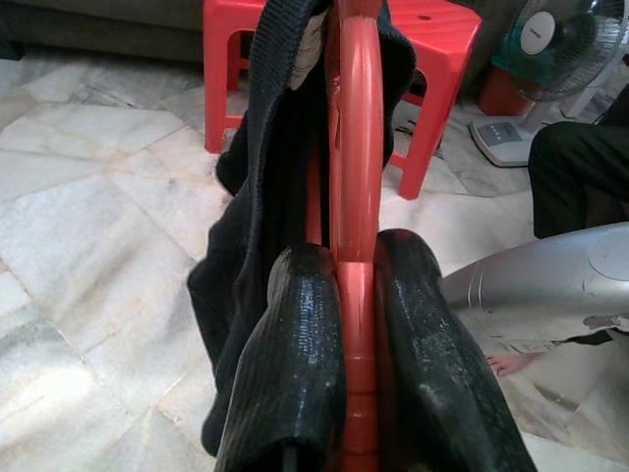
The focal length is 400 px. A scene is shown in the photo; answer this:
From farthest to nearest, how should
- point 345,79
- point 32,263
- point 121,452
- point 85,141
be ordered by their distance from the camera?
point 85,141, point 32,263, point 121,452, point 345,79

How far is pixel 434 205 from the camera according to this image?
1.186 metres

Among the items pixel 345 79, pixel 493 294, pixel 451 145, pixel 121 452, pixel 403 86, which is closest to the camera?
pixel 345 79

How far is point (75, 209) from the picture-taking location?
1015 millimetres

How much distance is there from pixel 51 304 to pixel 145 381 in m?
0.290

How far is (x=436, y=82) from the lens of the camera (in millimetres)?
931

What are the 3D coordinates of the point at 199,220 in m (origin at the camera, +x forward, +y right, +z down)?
(1.040, -0.314, -0.039)

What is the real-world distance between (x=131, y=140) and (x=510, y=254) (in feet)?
3.735

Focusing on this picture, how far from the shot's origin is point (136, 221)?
1.016m

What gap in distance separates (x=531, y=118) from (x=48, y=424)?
62.83 inches

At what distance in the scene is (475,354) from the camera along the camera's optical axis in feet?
0.201

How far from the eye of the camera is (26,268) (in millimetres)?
909

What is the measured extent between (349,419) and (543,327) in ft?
1.148

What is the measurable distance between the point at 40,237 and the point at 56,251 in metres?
0.063

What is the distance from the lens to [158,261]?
3.143 ft

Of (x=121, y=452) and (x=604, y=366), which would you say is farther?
(x=604, y=366)

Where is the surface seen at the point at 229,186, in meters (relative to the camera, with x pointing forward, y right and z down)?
(0.222, -0.050, -0.028)

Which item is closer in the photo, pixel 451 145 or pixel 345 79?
pixel 345 79

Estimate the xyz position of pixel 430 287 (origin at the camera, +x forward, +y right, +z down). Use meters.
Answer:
(0.070, 0.020, 0.009)

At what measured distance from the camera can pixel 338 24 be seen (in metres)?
0.098

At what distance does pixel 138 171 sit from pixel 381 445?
1191 millimetres

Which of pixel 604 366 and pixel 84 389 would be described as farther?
pixel 604 366

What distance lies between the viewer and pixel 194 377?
81.1cm
